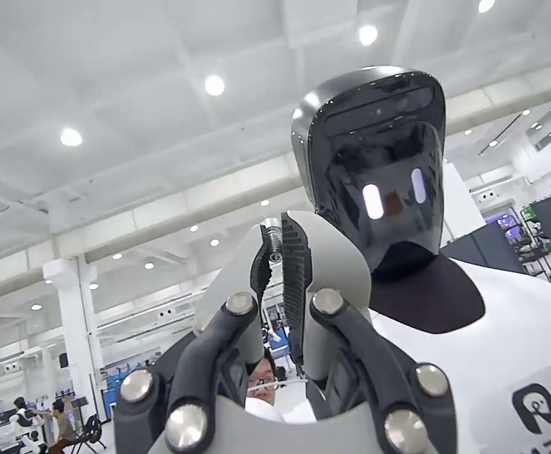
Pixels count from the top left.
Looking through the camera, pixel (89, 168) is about 13.7 feet away.
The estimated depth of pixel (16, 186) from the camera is 13.5 feet.
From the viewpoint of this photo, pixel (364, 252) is 1.0 feet away.
